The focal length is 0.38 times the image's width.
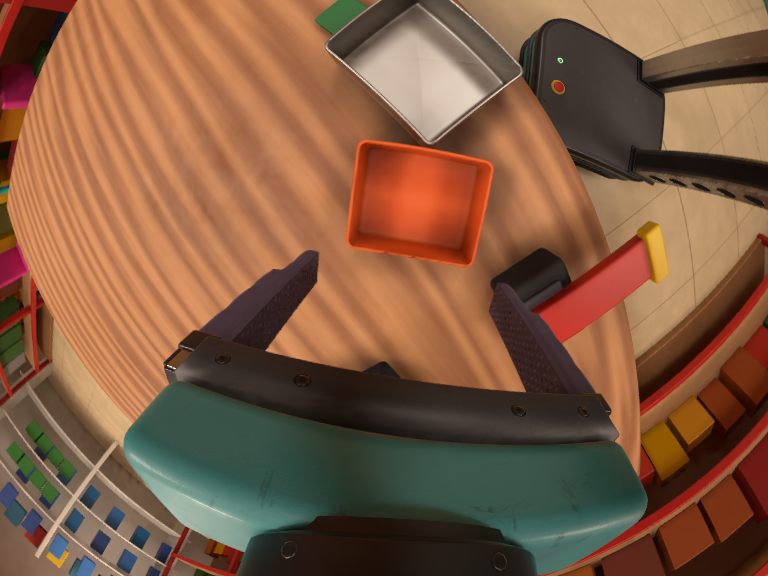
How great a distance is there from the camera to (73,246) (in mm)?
361

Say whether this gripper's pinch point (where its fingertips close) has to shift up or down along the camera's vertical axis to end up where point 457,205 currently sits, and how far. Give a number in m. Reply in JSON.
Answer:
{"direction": "up", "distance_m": 0.082}

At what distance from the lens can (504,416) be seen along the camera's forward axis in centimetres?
6.8

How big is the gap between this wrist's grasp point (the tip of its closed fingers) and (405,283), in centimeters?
12.8

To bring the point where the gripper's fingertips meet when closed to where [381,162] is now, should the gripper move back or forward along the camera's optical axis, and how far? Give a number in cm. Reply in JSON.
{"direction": "forward", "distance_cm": 7.5}

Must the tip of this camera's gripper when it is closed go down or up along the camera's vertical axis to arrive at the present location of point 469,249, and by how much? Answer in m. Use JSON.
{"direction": "up", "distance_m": 0.033}

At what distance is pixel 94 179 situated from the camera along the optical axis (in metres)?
0.306

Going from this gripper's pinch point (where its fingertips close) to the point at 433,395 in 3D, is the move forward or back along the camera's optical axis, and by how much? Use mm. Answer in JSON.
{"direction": "back", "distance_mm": 135}

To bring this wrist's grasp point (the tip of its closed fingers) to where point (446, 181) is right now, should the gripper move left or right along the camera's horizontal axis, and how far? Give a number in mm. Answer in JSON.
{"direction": "right", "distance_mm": 48}

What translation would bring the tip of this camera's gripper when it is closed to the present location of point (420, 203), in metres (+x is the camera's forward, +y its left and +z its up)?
(0.088, -0.022, 0.084)

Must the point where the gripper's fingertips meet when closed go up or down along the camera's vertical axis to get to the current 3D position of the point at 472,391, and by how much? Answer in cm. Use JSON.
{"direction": "down", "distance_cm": 3.3}

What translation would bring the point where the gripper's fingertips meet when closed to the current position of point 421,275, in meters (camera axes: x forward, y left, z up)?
(0.122, -0.026, 0.010)

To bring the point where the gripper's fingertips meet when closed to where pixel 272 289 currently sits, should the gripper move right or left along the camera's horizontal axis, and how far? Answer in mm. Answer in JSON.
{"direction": "left", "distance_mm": 71}

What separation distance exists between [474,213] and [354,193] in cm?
11.7

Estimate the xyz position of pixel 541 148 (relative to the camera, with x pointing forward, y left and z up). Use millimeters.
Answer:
(261, -170, 151)

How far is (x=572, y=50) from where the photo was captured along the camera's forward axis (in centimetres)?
55.8

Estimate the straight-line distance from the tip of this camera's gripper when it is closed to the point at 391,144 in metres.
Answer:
0.119

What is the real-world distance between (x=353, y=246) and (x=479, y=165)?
0.480 feet

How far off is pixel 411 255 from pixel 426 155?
0.347 feet

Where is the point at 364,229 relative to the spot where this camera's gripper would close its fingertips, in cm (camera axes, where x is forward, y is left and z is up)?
(10.4, 3.7, 5.9)
